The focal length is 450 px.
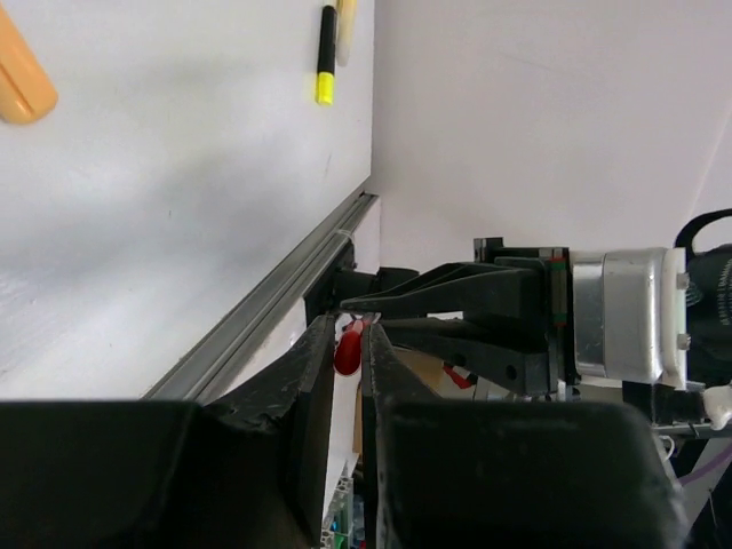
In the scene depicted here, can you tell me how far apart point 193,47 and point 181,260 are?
146 mm

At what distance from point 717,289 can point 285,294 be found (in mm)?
422

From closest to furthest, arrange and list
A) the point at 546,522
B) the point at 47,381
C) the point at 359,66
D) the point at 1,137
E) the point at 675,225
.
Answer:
the point at 546,522 < the point at 1,137 < the point at 47,381 < the point at 359,66 < the point at 675,225

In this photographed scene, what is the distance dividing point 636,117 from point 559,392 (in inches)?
26.54

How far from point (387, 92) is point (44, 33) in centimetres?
65.9

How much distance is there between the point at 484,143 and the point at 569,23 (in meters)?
0.213

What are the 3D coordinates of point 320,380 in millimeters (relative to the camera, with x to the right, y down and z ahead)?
(-9, 21, 91)

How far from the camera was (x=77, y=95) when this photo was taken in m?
0.221

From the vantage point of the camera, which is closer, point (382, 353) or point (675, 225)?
point (382, 353)

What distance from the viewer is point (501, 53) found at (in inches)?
28.27

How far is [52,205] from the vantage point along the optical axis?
0.711 feet

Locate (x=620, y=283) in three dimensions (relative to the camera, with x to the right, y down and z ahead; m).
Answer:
(0.107, 0.002, 0.188)

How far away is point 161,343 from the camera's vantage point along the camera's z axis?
0.314 m

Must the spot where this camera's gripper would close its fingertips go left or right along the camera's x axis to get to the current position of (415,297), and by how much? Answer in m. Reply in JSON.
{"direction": "right", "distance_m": 0.033}

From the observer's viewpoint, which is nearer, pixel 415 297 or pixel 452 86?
pixel 415 297

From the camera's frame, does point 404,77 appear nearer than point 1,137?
No

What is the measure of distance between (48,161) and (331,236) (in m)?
0.479

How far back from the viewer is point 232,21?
1.112ft

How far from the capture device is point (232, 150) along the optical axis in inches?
14.39

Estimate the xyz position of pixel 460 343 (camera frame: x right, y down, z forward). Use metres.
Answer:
(0.048, 0.033, 0.228)

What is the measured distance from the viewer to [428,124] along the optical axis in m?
0.799

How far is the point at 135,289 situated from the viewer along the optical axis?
11.06 inches

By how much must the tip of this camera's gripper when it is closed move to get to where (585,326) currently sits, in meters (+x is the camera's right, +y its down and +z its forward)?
(0.103, 0.005, 0.048)

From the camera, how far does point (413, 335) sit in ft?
0.805

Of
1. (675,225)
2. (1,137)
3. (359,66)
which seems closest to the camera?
(1,137)

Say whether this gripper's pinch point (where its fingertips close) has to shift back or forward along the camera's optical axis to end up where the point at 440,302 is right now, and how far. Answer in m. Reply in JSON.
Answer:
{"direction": "forward", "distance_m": 0.083}

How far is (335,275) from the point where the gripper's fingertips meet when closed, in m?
0.501
